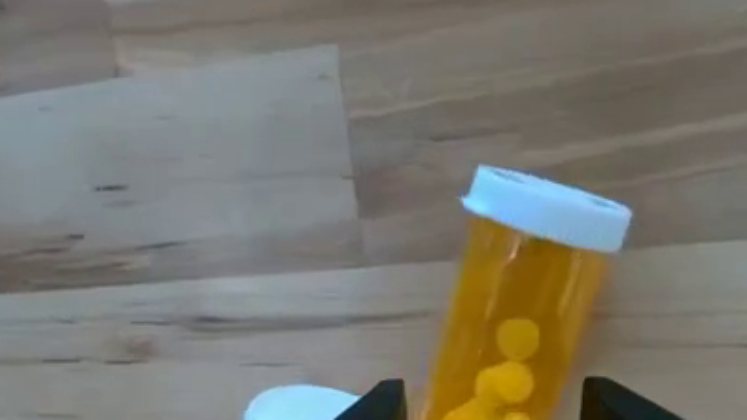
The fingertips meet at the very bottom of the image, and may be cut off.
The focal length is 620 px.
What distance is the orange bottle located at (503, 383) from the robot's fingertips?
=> about 7 millimetres
